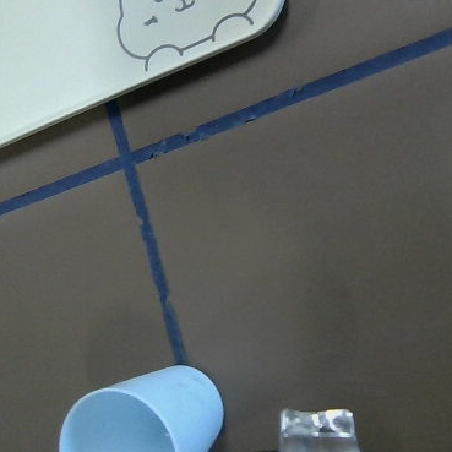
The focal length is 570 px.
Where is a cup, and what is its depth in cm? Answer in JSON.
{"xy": [125, 428], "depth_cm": 35.9}
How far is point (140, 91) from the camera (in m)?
0.41
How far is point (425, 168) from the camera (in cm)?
34.1
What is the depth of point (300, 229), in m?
0.36
